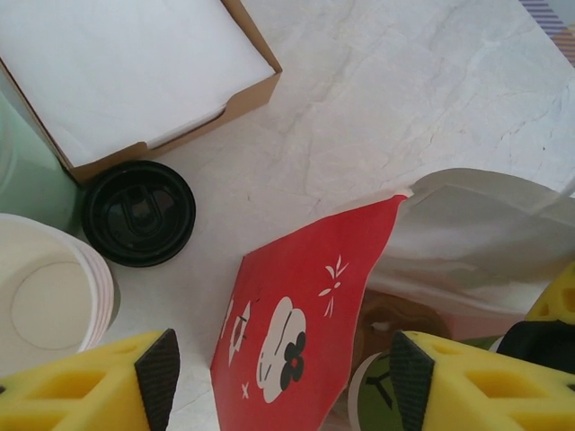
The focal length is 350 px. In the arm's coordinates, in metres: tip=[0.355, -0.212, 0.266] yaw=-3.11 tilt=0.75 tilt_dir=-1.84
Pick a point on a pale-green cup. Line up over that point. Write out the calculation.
Pale-green cup: at (22, 171)
Going straight down, the gripper lands at: (212, 321)
Gap right in the picture ≈ -0.118 m
Gap up in the picture ≈ 0.086 m
Picture right, in the arm's axes = (cos(yaw), sin(yaw)) = (cos(-3.11), sin(-3.11)) = (-1.000, -0.032)
Picture up, in the arm's axes = (-sin(yaw), cos(yaw)) = (0.032, -1.000)
Move = gap right · picture right + gap up · picture up = -0.118 · (-1.000, -0.032) + 0.086 · (0.032, -1.000) = (0.121, -0.082) m
New position = tip + move = (0.355, -0.212) + (0.121, -0.082) = (0.476, -0.294) m
Distance to move = √(0.121² + (-0.082)²) = 0.146 m
Lined up to begin with (within 0.02 m)? 0.146 ≥ 0.02, so no
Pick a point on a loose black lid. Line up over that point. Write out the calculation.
Loose black lid: at (139, 213)
Going straight down, the gripper lands at: (212, 321)
Gap right in the picture ≈ -0.068 m
Gap up in the picture ≈ 0.092 m
Picture right, in the arm's axes = (cos(yaw), sin(yaw)) = (cos(-3.11), sin(-3.11)) = (-1.000, -0.032)
Picture up, in the arm's axes = (-sin(yaw), cos(yaw)) = (0.032, -1.000)
Move = gap right · picture right + gap up · picture up = -0.068 · (-1.000, -0.032) + 0.092 · (0.032, -1.000) = (0.071, -0.090) m
New position = tip + move = (0.355, -0.212) + (0.071, -0.090) = (0.426, -0.302) m
Distance to move = √(0.071² + (-0.090)²) = 0.115 m
Lined up to begin with (within 0.02 m)? 0.115 ≥ 0.02, so no
